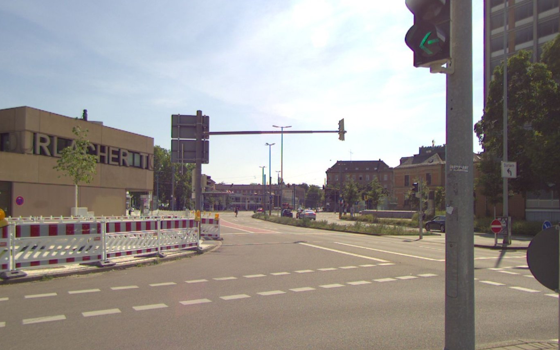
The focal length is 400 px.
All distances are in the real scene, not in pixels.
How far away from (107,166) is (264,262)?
24.6 metres

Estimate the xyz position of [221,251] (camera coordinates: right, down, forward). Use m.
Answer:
(-2.03, 2.53, 13.63)

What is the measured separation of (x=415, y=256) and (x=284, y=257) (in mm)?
4067

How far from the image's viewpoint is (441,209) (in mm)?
3146

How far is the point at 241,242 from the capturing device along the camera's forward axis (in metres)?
16.8

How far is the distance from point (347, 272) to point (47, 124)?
2463 cm

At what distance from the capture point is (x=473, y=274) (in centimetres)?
921

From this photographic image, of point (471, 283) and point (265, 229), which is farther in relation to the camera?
point (265, 229)

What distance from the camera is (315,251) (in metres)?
13.4

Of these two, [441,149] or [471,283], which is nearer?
[441,149]

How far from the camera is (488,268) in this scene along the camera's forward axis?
33.9ft

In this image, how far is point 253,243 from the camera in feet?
54.2

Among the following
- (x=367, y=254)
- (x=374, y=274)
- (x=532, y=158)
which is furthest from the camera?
(x=532, y=158)

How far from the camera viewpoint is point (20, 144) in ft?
79.9

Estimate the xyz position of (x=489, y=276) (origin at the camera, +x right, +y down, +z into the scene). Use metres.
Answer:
(4.54, 2.12, 9.04)

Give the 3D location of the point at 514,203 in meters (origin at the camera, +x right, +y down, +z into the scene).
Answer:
(29.99, 3.66, 54.16)

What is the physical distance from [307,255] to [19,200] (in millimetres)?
20843

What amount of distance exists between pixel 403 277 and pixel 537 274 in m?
4.88

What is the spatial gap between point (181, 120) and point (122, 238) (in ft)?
25.3

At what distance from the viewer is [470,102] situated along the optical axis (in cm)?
313

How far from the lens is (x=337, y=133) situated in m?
23.0

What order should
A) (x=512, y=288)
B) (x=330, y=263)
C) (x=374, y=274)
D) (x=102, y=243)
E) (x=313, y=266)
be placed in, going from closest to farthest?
(x=512, y=288)
(x=374, y=274)
(x=313, y=266)
(x=330, y=263)
(x=102, y=243)

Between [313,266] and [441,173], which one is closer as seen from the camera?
[441,173]
